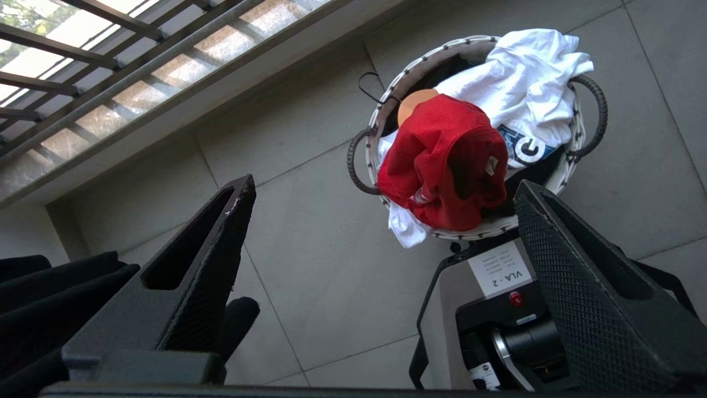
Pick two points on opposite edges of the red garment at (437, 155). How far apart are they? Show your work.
Real size: about 22.5 cm
Endpoints: (400, 128), (501, 202)
Size in pixels = sqrt((501 - 400)^2 + (202 - 128)^2) = 125 px
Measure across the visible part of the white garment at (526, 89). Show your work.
Real size: about 21.1 cm
Endpoints: (495, 47), (565, 142)
Size in pixels = sqrt((565 - 495)^2 + (142 - 47)^2) = 118 px
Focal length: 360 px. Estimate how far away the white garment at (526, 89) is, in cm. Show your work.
Distance = focal length * real size / size in pixels = 360 * 21.1 / 118 = 64.4 cm
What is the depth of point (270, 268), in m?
1.173
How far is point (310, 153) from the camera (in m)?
1.088
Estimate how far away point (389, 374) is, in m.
1.183
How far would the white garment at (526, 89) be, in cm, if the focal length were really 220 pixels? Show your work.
Distance = focal length * real size / size in pixels = 220 * 21.1 / 118 = 39.3 cm
